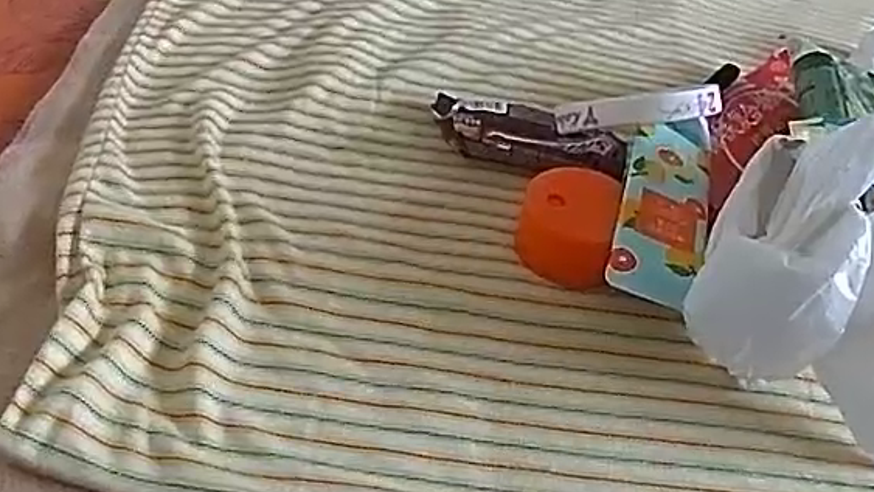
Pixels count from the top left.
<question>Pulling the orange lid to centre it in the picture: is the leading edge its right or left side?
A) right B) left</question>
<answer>B</answer>
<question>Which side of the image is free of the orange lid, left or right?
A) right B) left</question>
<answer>B</answer>
